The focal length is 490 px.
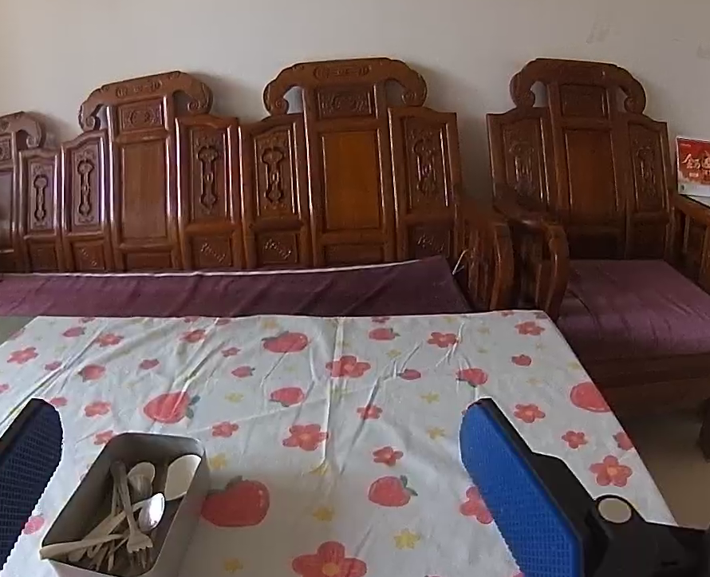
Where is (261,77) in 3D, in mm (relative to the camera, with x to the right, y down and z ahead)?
(-290, -694, 1493)

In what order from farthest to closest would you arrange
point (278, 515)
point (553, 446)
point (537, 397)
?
point (537, 397), point (553, 446), point (278, 515)

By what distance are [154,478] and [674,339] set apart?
1086 mm

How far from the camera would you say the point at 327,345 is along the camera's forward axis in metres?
0.831

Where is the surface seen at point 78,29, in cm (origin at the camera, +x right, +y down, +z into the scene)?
(-98.1, -96.9, 141.9)

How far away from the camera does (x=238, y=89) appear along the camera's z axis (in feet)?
4.949

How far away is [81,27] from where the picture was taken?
141.8 cm

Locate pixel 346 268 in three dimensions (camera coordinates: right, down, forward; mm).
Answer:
(-25, -60, 1497)

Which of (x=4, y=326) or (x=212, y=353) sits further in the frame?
(x=4, y=326)

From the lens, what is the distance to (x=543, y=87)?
1.441m

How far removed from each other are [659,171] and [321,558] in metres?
1.630

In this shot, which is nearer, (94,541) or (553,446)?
(94,541)

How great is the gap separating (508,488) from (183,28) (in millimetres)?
1731

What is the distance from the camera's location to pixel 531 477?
9.0cm

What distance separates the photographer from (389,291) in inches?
51.37

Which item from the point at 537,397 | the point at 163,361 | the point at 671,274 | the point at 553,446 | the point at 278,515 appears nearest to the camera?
the point at 278,515

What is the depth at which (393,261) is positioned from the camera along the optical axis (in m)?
1.542

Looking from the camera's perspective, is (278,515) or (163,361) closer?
(278,515)

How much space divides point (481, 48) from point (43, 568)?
167.6cm

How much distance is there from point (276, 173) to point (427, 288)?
1.992 ft

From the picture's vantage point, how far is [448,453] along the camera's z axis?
1.866ft

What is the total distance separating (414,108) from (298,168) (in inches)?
16.39

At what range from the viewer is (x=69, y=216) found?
5.130ft
